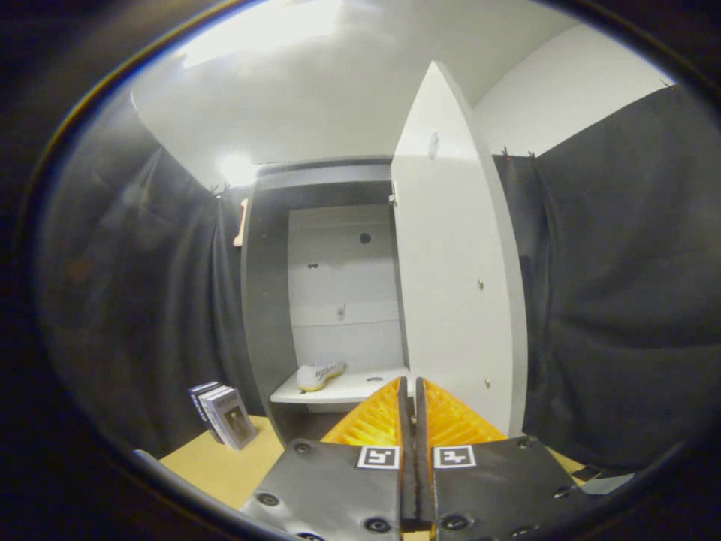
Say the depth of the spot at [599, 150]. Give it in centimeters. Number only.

48.3

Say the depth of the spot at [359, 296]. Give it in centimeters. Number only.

76.8

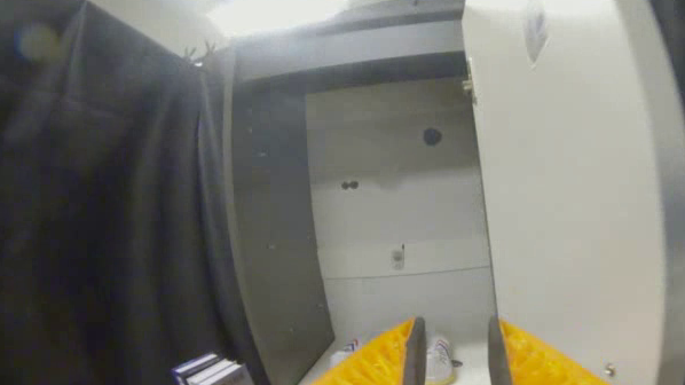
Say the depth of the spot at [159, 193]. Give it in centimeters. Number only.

106.4

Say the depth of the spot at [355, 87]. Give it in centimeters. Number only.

77.1

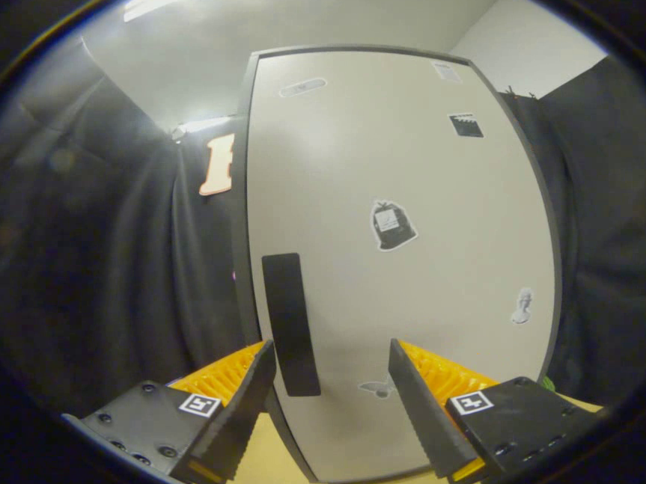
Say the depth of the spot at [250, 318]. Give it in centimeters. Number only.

21.0

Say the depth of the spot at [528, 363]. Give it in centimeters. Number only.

17.3

